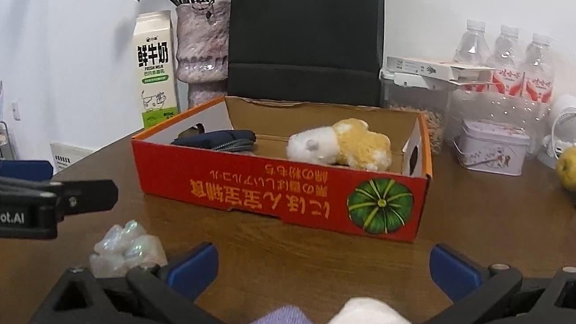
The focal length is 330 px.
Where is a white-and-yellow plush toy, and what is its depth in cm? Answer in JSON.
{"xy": [340, 147], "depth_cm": 42.1}
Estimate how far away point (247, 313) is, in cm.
21.3
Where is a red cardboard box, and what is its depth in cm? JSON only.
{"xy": [280, 190], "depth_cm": 30.3}
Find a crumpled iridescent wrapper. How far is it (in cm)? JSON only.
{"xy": [127, 247], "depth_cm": 19.2}
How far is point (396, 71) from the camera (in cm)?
46.9
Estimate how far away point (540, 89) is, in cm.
44.8
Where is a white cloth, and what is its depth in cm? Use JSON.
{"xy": [366, 315], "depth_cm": 19.8}
